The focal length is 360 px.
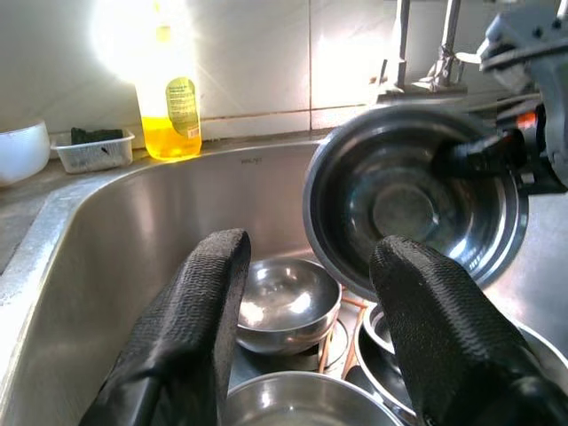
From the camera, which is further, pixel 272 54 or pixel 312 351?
pixel 272 54

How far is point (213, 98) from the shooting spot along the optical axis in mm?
508

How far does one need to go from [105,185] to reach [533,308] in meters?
0.468

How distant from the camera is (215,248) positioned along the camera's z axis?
0.079 metres

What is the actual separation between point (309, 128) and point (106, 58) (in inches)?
11.77

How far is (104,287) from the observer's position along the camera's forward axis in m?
0.315

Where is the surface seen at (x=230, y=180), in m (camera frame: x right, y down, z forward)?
(-0.078, -0.044, 0.493)

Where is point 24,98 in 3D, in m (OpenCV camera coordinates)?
(-0.315, -0.136, 0.427)

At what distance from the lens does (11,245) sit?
253 mm

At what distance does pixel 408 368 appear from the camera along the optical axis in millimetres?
75

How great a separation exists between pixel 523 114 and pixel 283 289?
0.332 meters

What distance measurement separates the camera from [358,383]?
332 millimetres

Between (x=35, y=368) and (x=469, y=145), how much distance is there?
0.293 metres

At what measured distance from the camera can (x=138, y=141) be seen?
18.85 inches

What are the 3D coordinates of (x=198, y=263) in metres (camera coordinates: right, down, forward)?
(-0.018, 0.010, 0.073)

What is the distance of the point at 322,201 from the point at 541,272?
25.3 centimetres

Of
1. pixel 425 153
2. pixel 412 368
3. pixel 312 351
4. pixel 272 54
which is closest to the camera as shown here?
pixel 412 368

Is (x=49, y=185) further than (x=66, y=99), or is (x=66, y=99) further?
(x=66, y=99)

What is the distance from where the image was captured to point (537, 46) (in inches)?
7.68

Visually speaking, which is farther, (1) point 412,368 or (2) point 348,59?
(2) point 348,59

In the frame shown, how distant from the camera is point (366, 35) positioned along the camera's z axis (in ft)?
1.840

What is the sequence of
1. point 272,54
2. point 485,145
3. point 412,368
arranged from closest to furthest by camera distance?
point 412,368 < point 485,145 < point 272,54

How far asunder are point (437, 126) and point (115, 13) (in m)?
0.396
